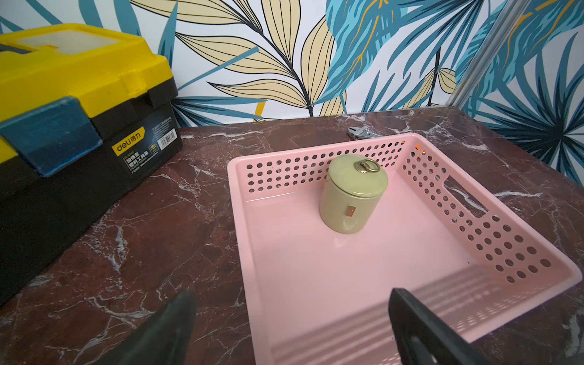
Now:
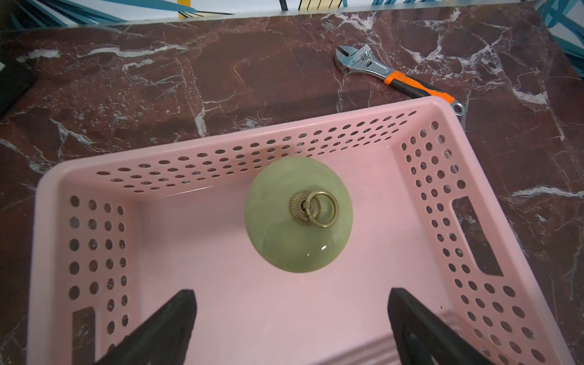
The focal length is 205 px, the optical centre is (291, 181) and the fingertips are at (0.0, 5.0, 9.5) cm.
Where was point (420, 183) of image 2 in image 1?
[421, 183]
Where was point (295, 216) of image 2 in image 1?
[358, 168]
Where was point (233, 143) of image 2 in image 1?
[312, 152]
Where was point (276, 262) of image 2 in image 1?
[352, 188]
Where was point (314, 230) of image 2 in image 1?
[369, 174]
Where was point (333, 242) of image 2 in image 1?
[380, 180]
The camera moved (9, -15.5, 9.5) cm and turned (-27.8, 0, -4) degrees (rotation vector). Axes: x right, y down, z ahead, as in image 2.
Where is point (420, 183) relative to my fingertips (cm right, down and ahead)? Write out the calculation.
In image 1: (421, 183)
Lens distortion: small
Corrected for the turn = (421, 183) rotated by (27.8, 0, 4) degrees = (439, 86)
Disparity in y = 86 − 183 = -97 px
Pixels from centre = 86 − 181 = -95 px
Depth = (focal length × move down − pixels from centre × move ahead) ÷ disparity = (205 × (-15.5) − (-95) × 9.5) ÷ (-97) = (-3177.5 − (-902.5)) ÷ (-97) = -2275 ÷ (-97) = 23.5 cm
Right of the camera = (x − centre x) × depth ÷ focal length = (420 − 291) × 23.5 ÷ 205 = 14.8 cm
Down from the camera = (y − centre y) × depth ÷ focal length = (183 − 181) × 23.5 ÷ 205 = 0.2 cm
From the fingertips = (right, down, depth) − fingertips = (14.8, 0.2, 23.5) − (0.0, 5.0, 9.5) = (14.8, -4.8, 14.0) cm
Would the fingertips close on that exact spot? no
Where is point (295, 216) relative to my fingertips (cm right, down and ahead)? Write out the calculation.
In image 1: (358, 168)
Lens distortion: small
Corrected for the turn = (358, 168) rotated by (27.8, 0, 4) degrees = (374, 62)
Disparity in y = 62 − 216 = -154 px
Pixels from centre = 62 − 181 = -119 px
Depth = (focal length × move down − pixels from centre × move ahead) ÷ disparity = (205 × (-15.5) − (-119) × 9.5) ÷ (-154) = (-3177.5 − (-1130.5)) ÷ (-154) = -2047 ÷ (-154) = 13.3 cm
Right of the camera ≈ 0.3 cm
Down from the camera ≈ 2.1 cm
From the fingertips = (right, down, depth) − fingertips = (0.3, 2.1, 13.3) − (0.0, 5.0, 9.5) = (0.3, -2.9, 3.8) cm
Would the fingertips close on that exact spot? no
